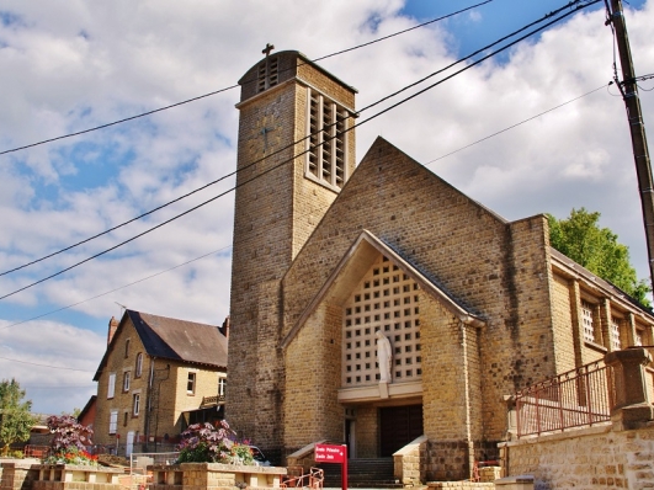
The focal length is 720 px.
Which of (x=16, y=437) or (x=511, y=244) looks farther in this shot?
(x=16, y=437)

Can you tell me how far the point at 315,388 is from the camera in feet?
73.2

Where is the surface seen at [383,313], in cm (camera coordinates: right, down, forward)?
(177, 214, 2280)

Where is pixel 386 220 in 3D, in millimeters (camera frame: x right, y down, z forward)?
(1904, -776, 23476)

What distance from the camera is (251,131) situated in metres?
29.4

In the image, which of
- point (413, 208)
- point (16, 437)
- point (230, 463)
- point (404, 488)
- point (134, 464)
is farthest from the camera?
point (16, 437)

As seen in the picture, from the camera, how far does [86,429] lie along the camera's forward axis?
16.9 meters

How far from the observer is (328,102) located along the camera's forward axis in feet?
99.2

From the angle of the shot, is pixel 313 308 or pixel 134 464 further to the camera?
pixel 134 464

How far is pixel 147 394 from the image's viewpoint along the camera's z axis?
3842cm

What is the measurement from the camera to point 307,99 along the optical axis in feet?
94.5

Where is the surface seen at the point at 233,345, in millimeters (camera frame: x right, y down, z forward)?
(-3439, 3685, 26485)

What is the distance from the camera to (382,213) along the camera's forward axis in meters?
23.6

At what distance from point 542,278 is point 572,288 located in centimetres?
191

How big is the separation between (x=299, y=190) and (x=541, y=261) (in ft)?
34.1

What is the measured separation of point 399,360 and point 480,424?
11.2 ft

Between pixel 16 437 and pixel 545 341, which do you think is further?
pixel 16 437

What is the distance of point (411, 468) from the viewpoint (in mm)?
18576

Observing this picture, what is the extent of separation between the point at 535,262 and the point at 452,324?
276 cm

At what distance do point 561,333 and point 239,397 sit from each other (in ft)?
37.9

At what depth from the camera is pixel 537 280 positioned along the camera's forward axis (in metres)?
19.5

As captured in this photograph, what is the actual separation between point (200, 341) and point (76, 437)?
27.2 metres

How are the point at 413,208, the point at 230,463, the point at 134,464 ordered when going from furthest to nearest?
1. the point at 134,464
2. the point at 413,208
3. the point at 230,463
